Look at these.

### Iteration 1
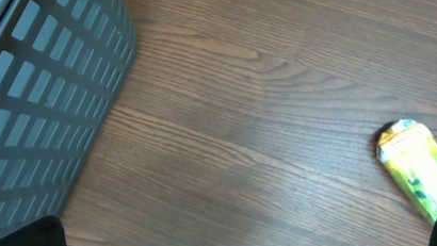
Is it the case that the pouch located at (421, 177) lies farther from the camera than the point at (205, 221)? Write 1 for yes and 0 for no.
0
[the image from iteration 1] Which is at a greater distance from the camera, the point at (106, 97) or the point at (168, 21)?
point at (168, 21)
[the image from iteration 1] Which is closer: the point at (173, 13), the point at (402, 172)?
point at (402, 172)

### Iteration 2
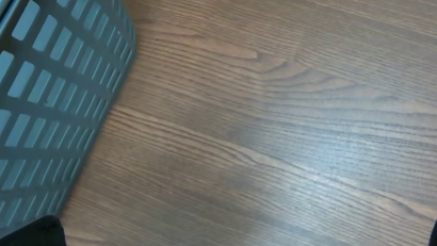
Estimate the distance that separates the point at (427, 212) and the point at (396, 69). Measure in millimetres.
180

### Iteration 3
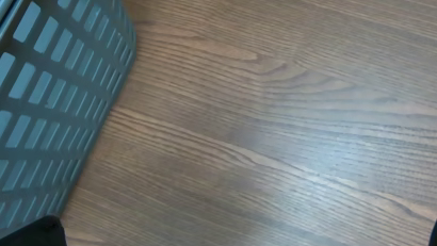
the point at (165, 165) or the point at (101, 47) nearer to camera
point at (101, 47)
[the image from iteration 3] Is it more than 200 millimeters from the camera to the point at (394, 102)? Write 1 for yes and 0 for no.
1
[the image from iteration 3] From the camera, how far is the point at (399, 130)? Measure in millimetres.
420
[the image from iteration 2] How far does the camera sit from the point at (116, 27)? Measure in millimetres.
354
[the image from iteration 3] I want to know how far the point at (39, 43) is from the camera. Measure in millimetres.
251
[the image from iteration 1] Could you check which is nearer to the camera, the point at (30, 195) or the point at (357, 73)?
point at (30, 195)
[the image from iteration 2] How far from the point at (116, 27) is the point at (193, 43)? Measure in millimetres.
128
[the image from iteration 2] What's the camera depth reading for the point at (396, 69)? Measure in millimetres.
428
